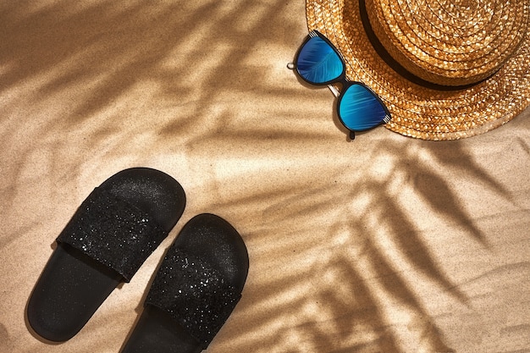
| the sandal strap near x=113, y=233 to the black sunglasses frame near x=339, y=80 dist | 33.9 centimetres |
| the black glitter sandal near x=102, y=249 to the blue mirrored lens near x=361, y=108 dist | 36.4 centimetres |
| the black glitter sandal near x=102, y=249 depth | 76.3 centimetres |
